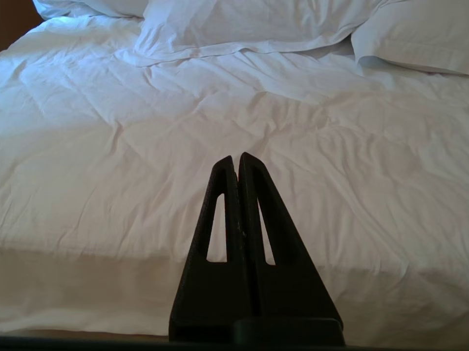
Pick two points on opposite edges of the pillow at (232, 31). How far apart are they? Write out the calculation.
True size ≈ 60.8 cm
Opposite edges: (141, 31), (351, 31)
Apparent size = 351 - 141 = 210 px
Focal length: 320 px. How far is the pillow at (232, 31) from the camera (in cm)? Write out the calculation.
Depth = focal length × true size / apparent size = 320 × 60.8 / 210 = 92.6 cm
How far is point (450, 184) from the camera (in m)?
0.530
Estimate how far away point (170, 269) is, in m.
0.497
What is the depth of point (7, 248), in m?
0.512
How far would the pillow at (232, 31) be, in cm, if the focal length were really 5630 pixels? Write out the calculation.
Depth = focal length × true size / apparent size = 5630 × 60.8 / 210 = 1630.0 cm
